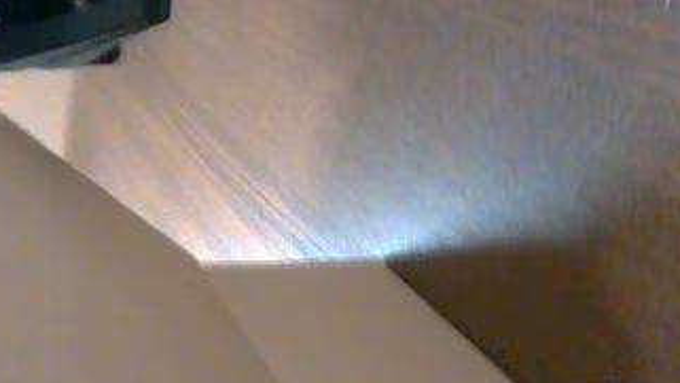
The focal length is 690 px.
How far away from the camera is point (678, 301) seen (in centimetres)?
21.9

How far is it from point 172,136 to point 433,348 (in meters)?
0.377

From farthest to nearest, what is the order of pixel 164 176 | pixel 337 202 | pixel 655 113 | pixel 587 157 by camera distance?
1. pixel 164 176
2. pixel 337 202
3. pixel 587 157
4. pixel 655 113

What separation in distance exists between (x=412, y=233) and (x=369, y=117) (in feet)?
0.221

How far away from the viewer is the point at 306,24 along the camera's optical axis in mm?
409

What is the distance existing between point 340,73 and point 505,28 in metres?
0.117

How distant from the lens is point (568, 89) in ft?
0.838

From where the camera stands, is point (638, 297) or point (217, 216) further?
point (217, 216)

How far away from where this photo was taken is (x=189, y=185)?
552mm

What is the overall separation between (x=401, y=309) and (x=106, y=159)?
547 mm

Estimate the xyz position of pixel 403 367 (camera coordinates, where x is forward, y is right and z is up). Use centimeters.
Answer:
(24.9, 2.3, -6.4)

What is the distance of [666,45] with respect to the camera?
0.225 meters

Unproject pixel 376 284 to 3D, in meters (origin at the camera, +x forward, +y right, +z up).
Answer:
(0.314, 0.016, -0.043)

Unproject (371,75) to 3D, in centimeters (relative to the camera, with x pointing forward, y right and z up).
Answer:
(35.4, 1.6, 5.9)

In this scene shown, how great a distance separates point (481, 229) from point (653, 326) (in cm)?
8.1

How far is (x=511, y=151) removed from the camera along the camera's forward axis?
0.907 feet

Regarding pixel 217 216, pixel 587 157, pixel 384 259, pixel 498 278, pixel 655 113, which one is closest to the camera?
pixel 655 113

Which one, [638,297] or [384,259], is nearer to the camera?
[638,297]

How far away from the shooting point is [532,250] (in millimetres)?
267

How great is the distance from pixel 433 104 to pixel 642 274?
0.123 metres

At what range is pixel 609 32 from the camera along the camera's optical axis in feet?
0.794

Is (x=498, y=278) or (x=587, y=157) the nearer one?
(x=587, y=157)

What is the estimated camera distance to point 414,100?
0.326m
